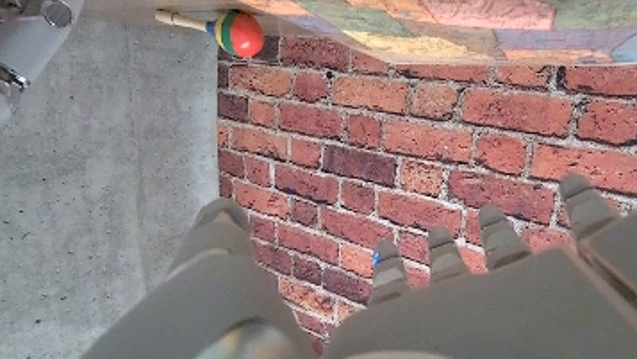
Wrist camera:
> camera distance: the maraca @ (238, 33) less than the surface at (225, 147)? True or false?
true
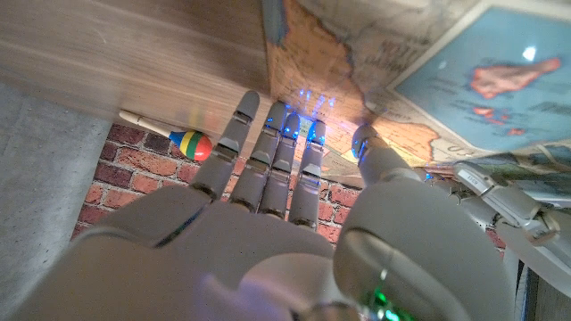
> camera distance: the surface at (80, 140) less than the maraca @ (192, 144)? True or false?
false
